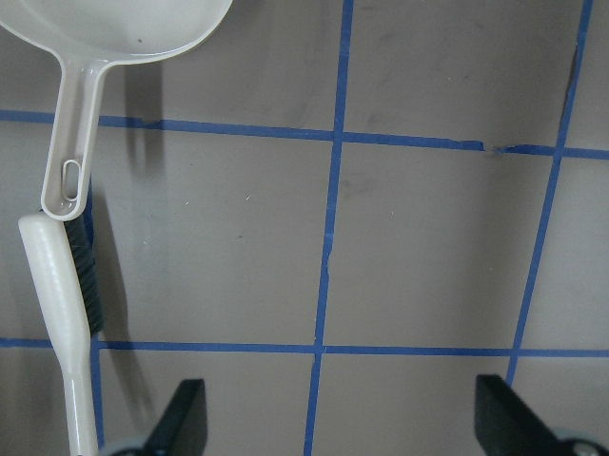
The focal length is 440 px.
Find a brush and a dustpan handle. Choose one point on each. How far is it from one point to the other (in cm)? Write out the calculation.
Brush: pixel (58, 249), depth ≈ 38.8 cm
Dustpan handle: pixel (77, 114), depth ≈ 35.0 cm
Offset in the image plane ≈ 11.6 cm
Depth offset = 38.8 − 35.0 = 3.8 cm
Total distance = √(offset in the image plane² + depth offset²) = √(11.6² + 3.8²) = 12.2 cm
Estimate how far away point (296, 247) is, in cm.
46.7
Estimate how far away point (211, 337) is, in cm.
48.5
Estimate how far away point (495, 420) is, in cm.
13.0
